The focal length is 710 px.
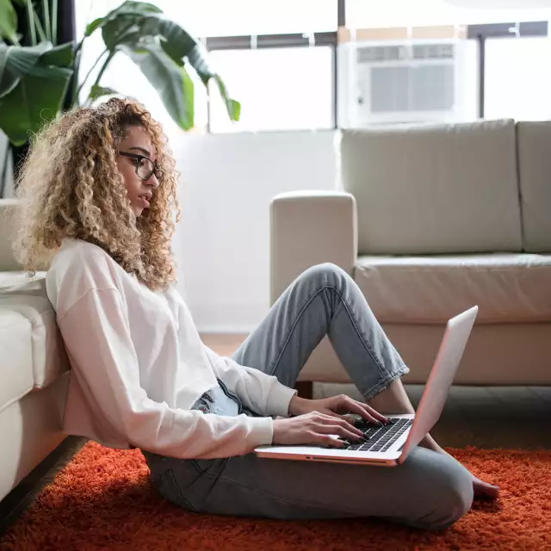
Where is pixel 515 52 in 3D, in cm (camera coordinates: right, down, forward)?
(118, -110, 349)

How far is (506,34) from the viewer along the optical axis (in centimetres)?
347

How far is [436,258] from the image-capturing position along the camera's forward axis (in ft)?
6.84

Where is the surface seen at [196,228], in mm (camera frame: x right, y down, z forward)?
(-399, -238, 3596)

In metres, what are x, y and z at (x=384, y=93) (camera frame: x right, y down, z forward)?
(0.54, -0.91, 3.54)

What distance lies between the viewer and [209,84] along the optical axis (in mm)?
3639

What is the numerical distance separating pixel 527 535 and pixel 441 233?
53.8 inches

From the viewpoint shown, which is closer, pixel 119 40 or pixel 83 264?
pixel 83 264

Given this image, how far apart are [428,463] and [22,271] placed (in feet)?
3.93

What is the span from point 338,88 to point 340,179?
1147 mm

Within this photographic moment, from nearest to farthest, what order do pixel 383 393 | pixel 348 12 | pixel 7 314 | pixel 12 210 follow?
pixel 7 314 < pixel 383 393 < pixel 12 210 < pixel 348 12

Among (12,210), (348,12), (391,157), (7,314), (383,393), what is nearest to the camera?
(7,314)

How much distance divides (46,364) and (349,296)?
592mm

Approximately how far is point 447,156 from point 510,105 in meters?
1.25

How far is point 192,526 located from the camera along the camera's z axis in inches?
48.3

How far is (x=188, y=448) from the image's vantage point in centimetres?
111

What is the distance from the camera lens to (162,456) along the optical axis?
124 centimetres

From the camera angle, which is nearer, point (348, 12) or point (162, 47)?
point (162, 47)

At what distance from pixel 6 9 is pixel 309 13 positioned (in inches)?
59.3

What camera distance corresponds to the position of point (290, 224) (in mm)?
2037

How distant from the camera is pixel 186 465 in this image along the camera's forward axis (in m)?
1.22

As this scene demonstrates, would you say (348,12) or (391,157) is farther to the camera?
(348,12)

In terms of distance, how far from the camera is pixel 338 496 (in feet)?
3.80
